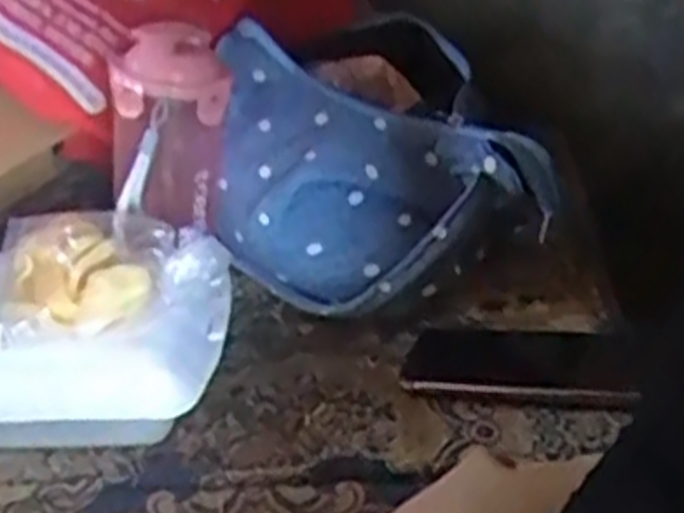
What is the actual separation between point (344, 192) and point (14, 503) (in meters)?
0.28

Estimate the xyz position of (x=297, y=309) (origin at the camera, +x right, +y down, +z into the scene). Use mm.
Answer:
(-32, 39, 786)

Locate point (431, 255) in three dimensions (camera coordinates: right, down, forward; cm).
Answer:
(6.1, -0.1, 72.5)

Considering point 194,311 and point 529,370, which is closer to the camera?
point 194,311

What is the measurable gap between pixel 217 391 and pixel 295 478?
0.328 feet

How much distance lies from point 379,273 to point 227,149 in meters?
0.14

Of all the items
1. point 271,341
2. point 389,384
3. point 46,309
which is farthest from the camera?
point 271,341

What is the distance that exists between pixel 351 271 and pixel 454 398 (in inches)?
4.96

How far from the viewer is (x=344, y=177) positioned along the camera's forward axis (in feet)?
2.38

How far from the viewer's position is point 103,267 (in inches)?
24.89

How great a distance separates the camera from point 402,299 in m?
0.73

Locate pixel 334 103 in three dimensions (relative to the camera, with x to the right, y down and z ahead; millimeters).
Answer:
(-6, -108, 758)

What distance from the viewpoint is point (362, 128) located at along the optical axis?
2.420ft

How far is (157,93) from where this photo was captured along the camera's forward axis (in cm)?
70.6

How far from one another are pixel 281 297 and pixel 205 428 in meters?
0.16

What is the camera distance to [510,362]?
0.76 m

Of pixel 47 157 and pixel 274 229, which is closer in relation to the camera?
pixel 274 229

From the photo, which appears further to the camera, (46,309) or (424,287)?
(424,287)

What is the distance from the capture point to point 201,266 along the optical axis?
2.069 ft

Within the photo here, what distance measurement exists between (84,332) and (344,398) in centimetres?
16.8

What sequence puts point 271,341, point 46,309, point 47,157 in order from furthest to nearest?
point 47,157, point 271,341, point 46,309

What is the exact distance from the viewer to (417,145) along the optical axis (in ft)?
2.46

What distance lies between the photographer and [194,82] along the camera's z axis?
2.375 feet
